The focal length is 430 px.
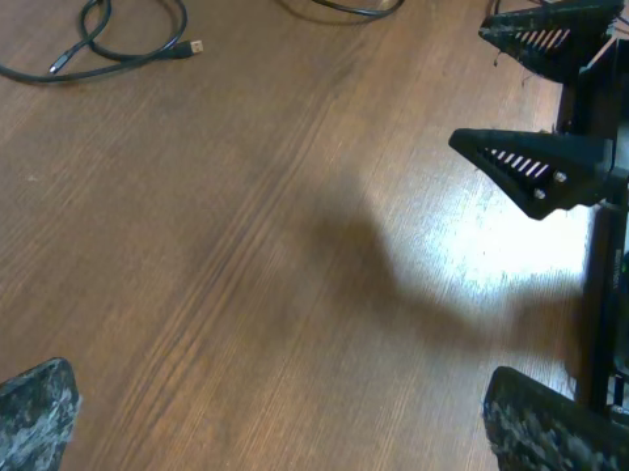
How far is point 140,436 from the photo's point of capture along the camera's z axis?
0.320 m

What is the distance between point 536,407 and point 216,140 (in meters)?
0.405

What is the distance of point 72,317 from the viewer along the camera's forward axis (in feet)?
1.137

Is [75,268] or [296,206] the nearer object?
[75,268]

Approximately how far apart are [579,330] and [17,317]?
50.5 cm

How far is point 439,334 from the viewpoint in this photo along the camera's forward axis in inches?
15.39

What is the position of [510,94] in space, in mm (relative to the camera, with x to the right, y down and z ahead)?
(235, -170, 525)

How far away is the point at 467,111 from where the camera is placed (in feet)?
1.652

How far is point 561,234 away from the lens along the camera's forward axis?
45.4 centimetres

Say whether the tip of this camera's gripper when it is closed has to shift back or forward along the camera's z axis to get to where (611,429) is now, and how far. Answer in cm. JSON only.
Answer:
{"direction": "back", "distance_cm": 2.6}

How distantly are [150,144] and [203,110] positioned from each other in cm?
6.9

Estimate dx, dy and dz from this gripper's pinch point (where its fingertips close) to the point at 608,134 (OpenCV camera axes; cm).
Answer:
(17.0, -9.0, 15.0)

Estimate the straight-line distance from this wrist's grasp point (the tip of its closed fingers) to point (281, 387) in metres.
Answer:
0.273

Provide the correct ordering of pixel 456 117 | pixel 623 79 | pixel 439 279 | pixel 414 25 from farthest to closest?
1. pixel 414 25
2. pixel 456 117
3. pixel 439 279
4. pixel 623 79

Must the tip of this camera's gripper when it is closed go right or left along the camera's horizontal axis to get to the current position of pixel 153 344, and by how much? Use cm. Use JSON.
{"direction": "left", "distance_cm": 12.8}

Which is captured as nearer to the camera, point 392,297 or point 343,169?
point 392,297

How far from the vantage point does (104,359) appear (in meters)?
0.337

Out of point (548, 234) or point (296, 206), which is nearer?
point (296, 206)

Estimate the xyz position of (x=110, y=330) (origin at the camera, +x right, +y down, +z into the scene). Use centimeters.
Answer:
(-17.2, 8.0, 34.7)

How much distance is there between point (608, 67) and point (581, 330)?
0.801ft

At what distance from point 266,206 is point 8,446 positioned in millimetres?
352

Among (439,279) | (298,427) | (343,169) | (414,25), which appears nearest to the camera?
(298,427)

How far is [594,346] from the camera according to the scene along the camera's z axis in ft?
1.344

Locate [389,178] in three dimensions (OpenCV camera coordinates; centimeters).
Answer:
(7.8, -5.9, 45.0)

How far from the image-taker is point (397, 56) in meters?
0.523

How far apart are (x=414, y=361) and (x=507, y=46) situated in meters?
0.260

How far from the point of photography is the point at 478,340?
394 millimetres
